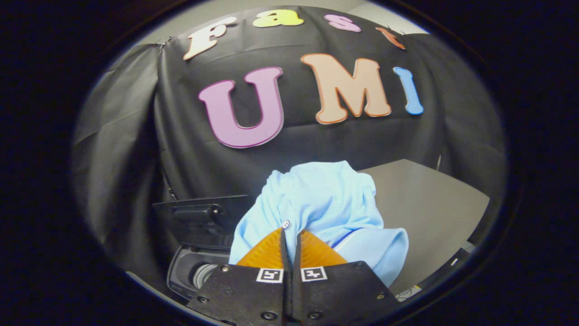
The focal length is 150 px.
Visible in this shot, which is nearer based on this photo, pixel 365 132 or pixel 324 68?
pixel 324 68

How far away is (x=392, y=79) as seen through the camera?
1.317ft

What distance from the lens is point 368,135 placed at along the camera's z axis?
0.488 m

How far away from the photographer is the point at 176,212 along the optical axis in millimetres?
300

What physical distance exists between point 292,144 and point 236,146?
0.199 metres

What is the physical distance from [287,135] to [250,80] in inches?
10.14

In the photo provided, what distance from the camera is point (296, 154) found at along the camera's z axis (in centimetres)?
50.6

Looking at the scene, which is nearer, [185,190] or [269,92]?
[269,92]

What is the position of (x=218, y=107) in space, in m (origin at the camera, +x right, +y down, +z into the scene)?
(-0.259, -0.247, 0.434)

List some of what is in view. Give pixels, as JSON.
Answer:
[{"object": "light blue garment", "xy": [323, 199]}, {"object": "washing machine", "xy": [183, 271]}, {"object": "grey tabletop", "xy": [425, 213]}]

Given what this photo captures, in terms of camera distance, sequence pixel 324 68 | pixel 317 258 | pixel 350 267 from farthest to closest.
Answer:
1. pixel 324 68
2. pixel 317 258
3. pixel 350 267

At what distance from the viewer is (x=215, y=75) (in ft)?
1.241

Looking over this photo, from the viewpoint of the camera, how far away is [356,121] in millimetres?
466

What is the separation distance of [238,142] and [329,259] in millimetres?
491

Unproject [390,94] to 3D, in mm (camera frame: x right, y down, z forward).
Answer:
(399, -346, 427)

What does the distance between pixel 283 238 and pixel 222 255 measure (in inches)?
15.43

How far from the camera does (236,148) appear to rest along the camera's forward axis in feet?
1.620

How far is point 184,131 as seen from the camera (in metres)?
0.449
